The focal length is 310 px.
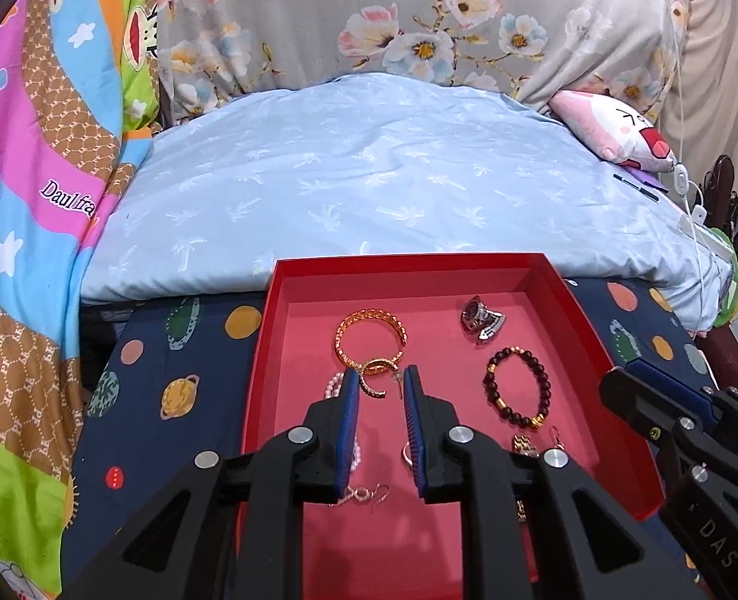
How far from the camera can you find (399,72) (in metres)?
0.780

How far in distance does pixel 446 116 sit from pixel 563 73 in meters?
0.520

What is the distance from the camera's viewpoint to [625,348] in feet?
0.771

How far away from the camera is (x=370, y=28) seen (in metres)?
0.646

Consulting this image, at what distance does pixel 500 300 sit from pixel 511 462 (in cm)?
23.4

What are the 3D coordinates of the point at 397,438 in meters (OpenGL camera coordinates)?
(0.018, -0.092, -0.194)

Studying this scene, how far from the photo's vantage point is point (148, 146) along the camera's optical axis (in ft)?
1.595

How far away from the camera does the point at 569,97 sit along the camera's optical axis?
67.7 centimetres

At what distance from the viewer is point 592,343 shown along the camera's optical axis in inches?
7.51

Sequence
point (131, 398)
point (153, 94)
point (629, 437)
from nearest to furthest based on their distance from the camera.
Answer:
point (629, 437)
point (131, 398)
point (153, 94)

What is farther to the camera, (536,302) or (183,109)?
(183,109)

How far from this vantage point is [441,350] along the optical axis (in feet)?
0.802

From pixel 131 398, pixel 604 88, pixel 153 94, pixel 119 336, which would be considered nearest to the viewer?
pixel 131 398

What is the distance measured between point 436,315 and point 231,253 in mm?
197

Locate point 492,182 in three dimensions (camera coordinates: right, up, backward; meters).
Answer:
(0.176, 0.168, -0.399)

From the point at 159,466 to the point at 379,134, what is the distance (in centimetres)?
57.1

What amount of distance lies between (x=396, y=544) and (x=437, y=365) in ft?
0.448

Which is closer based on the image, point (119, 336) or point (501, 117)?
point (119, 336)

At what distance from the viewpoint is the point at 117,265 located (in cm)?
25.9

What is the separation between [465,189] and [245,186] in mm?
286

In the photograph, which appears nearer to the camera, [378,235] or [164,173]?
[378,235]

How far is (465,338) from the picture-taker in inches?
9.90

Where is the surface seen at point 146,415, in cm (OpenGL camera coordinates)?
(-18.2, -9.5, -19.4)
